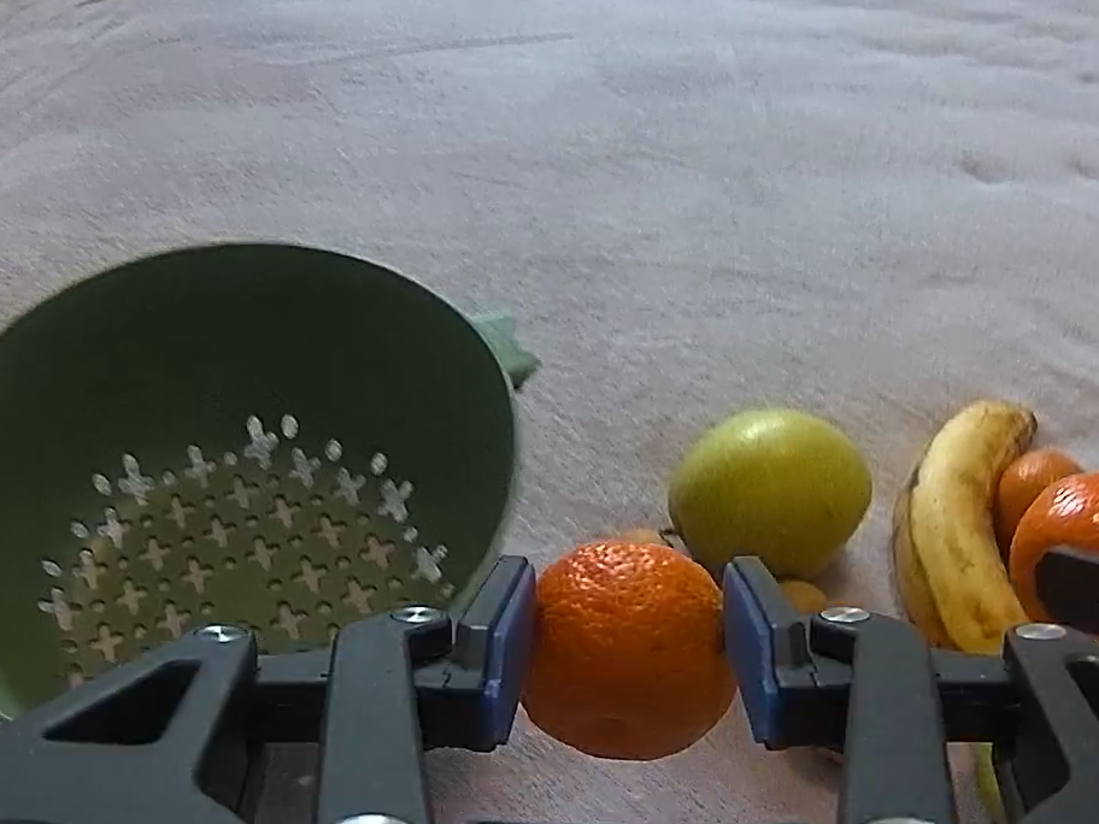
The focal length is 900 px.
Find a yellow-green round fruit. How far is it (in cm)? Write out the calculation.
Location: (777, 487)
Opposite edges: (707, 433), (832, 558)
Size in the image = √((832 − 707)² + (558 − 433)²) = 177 px
Real size ≈ 6.2 cm
Depth = focal length × real size ÷ size in the image = 900 × 6.2 ÷ 177 = 31.5 cm
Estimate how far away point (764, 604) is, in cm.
12.8
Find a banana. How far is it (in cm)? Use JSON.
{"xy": [951, 580], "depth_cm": 29.6}
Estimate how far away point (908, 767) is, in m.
0.073
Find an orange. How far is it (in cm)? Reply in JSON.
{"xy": [630, 677], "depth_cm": 14.0}
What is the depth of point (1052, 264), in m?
0.502
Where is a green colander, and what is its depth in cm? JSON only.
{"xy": [269, 437], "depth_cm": 33.6}
